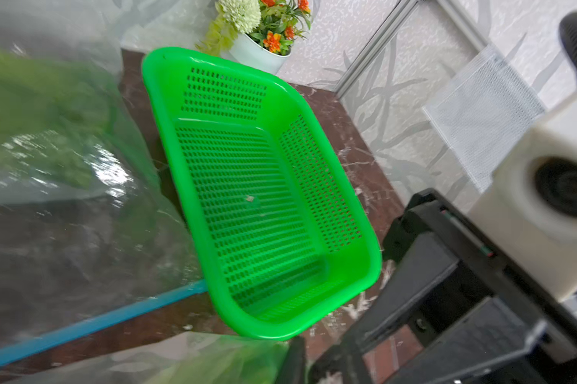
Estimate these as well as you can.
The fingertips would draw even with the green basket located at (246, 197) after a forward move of 31 centimetres.
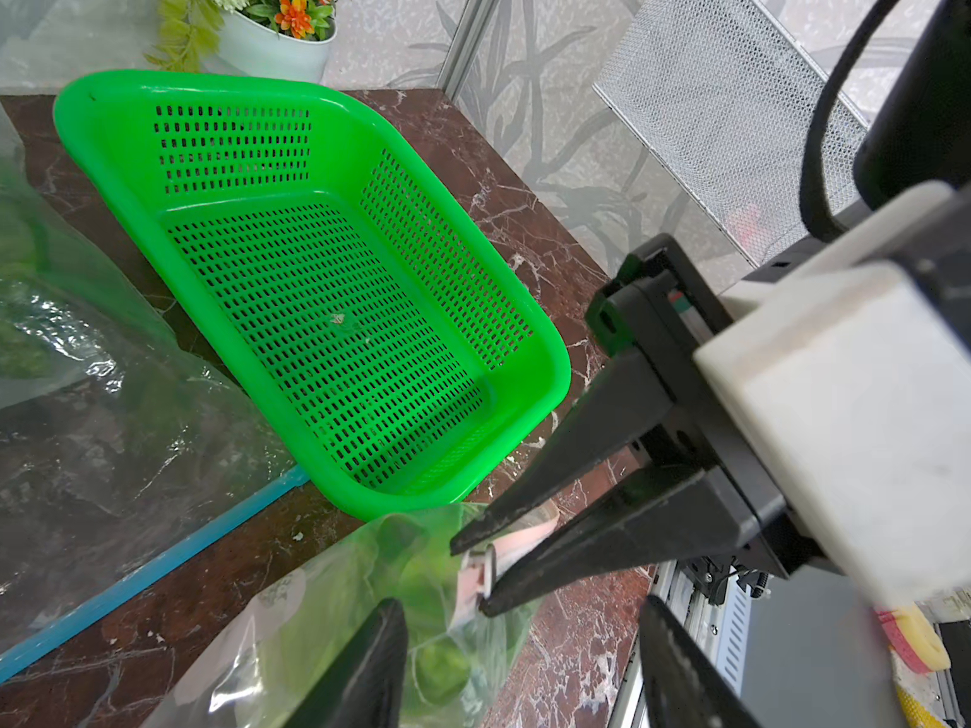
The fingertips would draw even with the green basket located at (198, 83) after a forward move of 34 centimetres.
